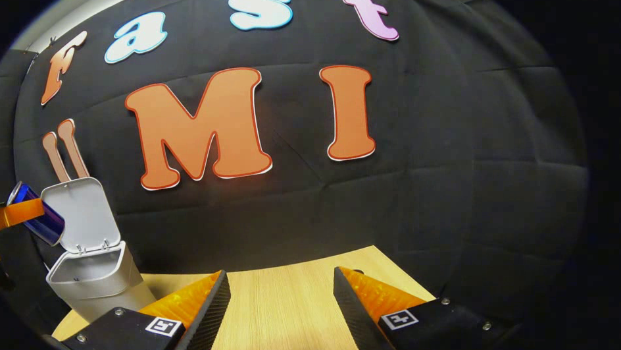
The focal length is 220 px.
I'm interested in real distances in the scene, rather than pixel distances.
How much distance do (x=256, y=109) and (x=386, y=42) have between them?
425 mm

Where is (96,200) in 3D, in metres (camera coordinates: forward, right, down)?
(0.241, -0.401, 0.052)

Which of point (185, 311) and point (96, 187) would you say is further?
point (96, 187)

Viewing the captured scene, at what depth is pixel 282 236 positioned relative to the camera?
1.657 feet

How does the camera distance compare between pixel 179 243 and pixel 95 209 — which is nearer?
pixel 95 209

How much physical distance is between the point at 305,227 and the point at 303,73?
0.41 m

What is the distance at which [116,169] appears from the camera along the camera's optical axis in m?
0.34

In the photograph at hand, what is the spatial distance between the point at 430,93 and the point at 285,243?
0.63 m

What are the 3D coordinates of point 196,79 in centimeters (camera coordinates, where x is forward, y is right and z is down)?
(35.4, -22.9, -23.4)

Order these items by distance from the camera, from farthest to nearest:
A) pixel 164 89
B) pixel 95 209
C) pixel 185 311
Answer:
pixel 164 89
pixel 95 209
pixel 185 311

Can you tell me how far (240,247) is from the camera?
48.1 cm

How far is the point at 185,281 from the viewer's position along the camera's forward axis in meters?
0.44

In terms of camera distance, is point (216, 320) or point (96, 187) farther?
point (96, 187)

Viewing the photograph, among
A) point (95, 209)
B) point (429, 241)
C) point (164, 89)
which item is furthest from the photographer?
point (429, 241)

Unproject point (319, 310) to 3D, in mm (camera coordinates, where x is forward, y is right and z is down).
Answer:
(368, 35, 325)

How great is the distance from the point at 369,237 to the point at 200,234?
0.47 meters

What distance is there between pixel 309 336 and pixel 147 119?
1.993 ft

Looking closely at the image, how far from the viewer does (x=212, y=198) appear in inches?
16.92

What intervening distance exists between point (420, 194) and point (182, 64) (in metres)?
0.73

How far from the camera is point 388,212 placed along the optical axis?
573 mm

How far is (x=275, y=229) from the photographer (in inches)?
19.44

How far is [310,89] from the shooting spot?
431 mm

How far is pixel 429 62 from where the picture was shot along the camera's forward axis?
477 millimetres
